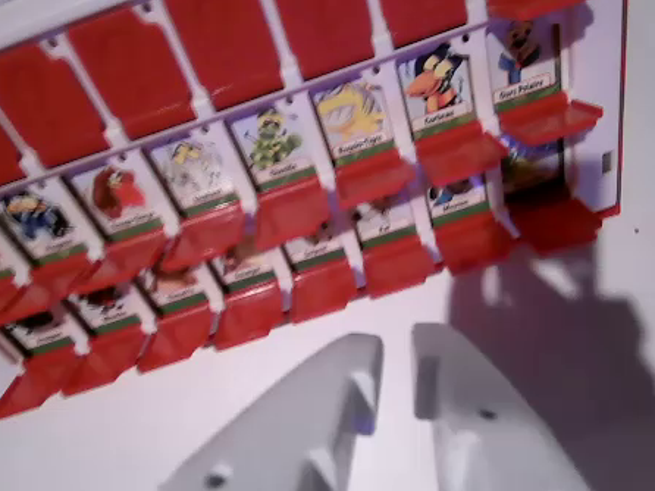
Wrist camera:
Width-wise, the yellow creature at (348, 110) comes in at 2 centimetres.
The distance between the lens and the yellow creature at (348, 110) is 19 centimetres.
